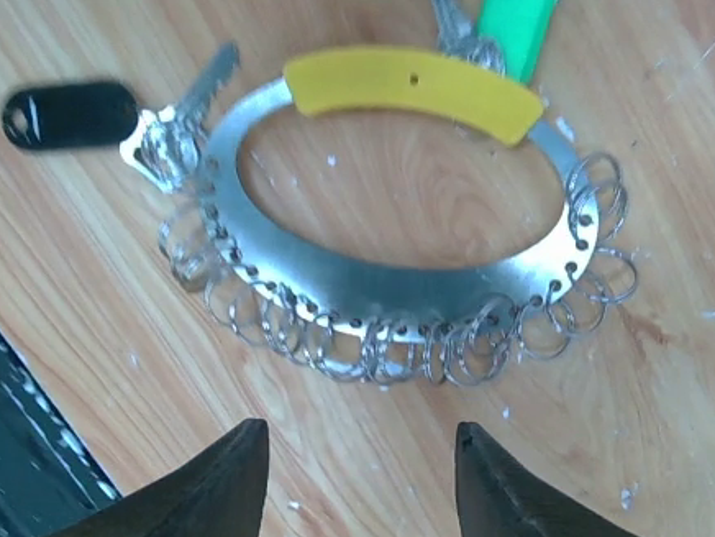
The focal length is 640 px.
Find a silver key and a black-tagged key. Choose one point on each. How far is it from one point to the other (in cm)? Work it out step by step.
Silver key: pixel (164, 148), depth ~ 21.7 cm
Black-tagged key: pixel (76, 115), depth ~ 21.5 cm
Difference in the image plane ~ 3.1 cm
Depth difference = 21.7 - 21.5 = 0.2 cm
Distance = sqrt(difference in the image plane**2 + depth difference**2) = sqrt(3.1**2 + 0.2**2) = 3.1 cm
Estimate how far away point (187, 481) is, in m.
0.10
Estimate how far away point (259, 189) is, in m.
0.22
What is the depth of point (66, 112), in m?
0.21
